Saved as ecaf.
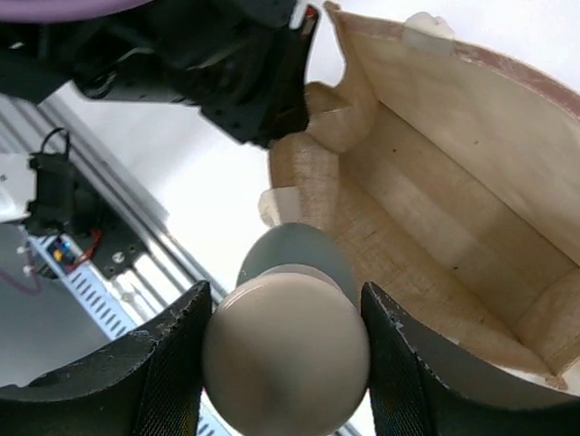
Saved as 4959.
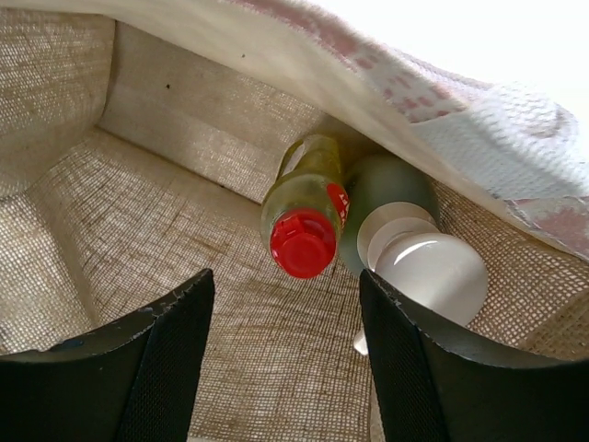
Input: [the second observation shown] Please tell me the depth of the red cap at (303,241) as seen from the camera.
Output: It's about 5.9 inches away.
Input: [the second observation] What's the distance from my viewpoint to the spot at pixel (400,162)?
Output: The camera is 9.6 inches from the spot at pixel (400,162).
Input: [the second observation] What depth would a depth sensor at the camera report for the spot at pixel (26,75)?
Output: Depth: 8.3 inches.
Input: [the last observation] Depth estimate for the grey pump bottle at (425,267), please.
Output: 5.9 inches from the camera.
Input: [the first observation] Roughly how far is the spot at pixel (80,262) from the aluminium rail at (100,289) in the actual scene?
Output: roughly 1.9 inches
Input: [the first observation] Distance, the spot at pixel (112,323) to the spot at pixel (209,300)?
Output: About 21.1 inches, straight-line.
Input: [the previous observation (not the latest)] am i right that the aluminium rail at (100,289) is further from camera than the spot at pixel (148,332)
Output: yes
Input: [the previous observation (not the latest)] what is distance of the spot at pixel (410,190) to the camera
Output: Approximately 22.3 inches.
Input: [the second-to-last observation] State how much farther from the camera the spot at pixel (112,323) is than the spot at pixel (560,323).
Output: 9.8 inches more distance.
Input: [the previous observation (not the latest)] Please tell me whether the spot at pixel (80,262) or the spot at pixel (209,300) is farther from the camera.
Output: It's the spot at pixel (80,262).
